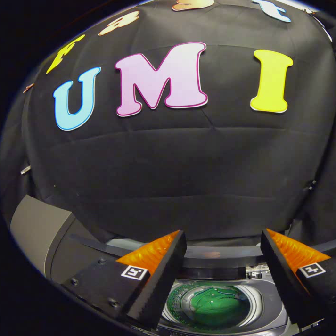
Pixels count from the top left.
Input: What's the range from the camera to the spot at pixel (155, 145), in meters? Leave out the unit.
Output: 0.608
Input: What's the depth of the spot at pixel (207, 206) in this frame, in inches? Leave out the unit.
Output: 27.6
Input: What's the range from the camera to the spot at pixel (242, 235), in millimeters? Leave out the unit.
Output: 771
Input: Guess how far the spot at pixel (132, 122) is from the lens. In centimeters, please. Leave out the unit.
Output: 58.3
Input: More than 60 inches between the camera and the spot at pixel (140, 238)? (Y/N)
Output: N
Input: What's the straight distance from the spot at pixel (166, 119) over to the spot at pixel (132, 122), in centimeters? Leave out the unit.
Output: 13.7
